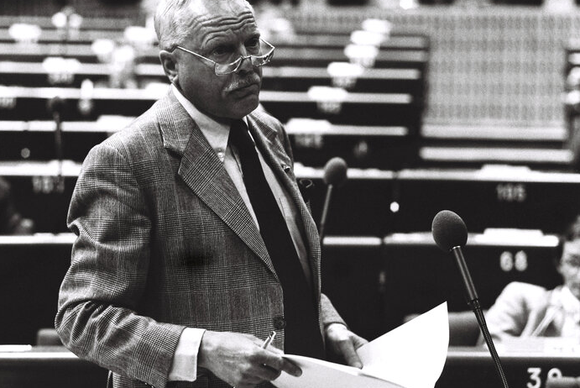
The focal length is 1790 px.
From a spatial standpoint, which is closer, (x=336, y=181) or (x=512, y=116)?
(x=336, y=181)

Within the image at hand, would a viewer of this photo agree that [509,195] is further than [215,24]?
Yes

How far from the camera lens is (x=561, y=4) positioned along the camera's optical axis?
744 inches

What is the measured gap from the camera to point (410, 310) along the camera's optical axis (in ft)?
22.2

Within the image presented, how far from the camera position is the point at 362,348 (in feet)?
9.90

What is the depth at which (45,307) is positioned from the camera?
632cm

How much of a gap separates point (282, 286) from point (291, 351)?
11 centimetres

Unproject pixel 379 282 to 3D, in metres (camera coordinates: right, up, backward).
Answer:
(0.33, -0.33, -6.64)

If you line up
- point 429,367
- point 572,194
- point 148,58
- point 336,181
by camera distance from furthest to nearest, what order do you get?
point 148,58, point 572,194, point 336,181, point 429,367

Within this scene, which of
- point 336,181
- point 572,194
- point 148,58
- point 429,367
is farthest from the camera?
point 148,58

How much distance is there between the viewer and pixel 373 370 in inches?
114

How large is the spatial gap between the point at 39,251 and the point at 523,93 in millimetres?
12261

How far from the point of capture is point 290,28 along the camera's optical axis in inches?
708

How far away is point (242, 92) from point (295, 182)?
0.39 meters

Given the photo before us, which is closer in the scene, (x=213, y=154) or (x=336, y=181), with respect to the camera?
(x=213, y=154)

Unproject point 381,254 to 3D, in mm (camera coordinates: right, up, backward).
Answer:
(339, -226, -6637)

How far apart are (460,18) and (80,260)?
1604cm

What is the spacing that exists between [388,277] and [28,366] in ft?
8.73

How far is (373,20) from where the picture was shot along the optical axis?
18822 mm

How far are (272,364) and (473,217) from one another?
20.4 ft

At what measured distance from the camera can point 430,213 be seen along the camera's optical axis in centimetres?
852

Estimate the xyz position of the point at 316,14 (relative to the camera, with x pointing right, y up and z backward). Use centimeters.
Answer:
(29, 193, -1929)

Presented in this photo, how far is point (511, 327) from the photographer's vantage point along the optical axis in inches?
246
